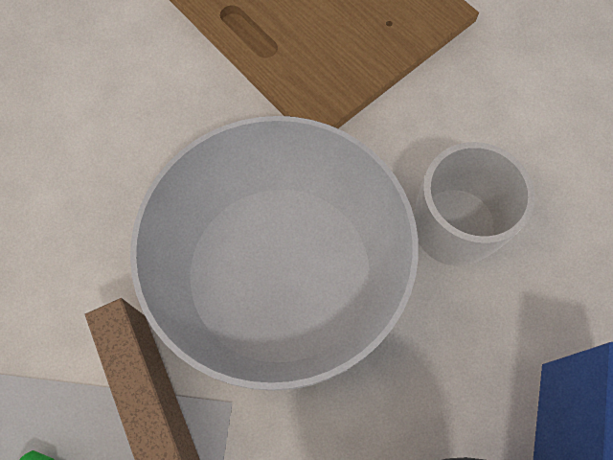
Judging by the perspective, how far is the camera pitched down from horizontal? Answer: Around 70°
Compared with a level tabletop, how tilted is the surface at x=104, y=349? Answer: Around 0°
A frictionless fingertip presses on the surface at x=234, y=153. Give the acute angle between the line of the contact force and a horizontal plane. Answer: Around 12°
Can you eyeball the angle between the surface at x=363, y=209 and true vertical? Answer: Around 26°
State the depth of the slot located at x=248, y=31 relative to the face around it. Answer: Around 0.7 centimetres
